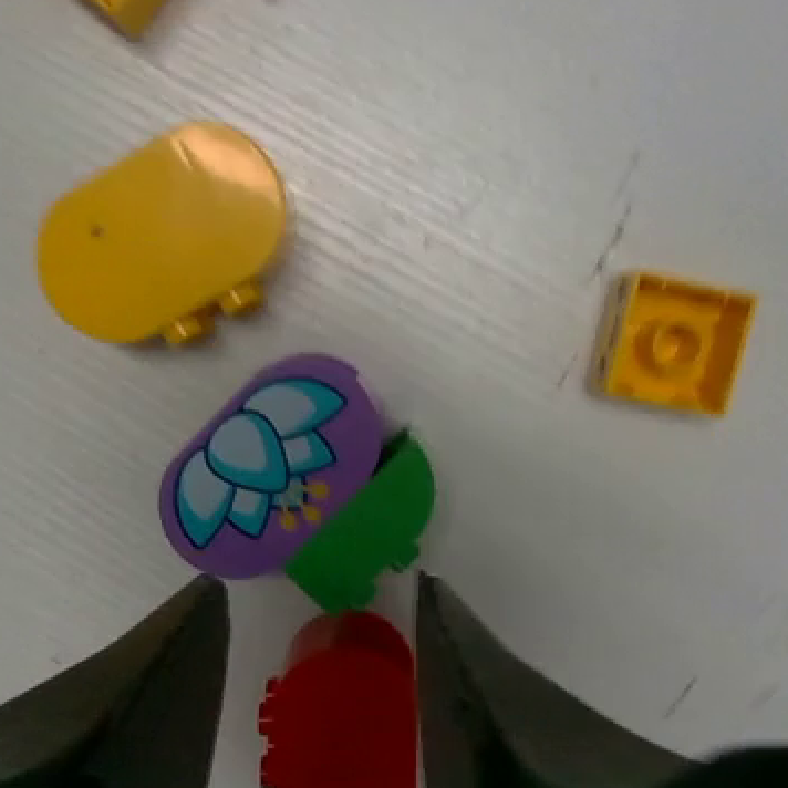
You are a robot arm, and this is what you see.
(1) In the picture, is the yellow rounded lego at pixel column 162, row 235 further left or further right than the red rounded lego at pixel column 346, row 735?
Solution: Left
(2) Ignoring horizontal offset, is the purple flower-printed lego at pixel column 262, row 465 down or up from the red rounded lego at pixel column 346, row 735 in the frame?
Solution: Up
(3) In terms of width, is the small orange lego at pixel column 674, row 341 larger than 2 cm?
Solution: Yes
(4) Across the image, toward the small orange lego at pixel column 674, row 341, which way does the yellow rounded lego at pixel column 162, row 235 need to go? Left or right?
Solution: Right
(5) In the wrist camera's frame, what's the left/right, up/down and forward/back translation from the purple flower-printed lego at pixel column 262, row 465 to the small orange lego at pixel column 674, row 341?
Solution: Right 10.5 cm; up 3.2 cm; forward 0.7 cm
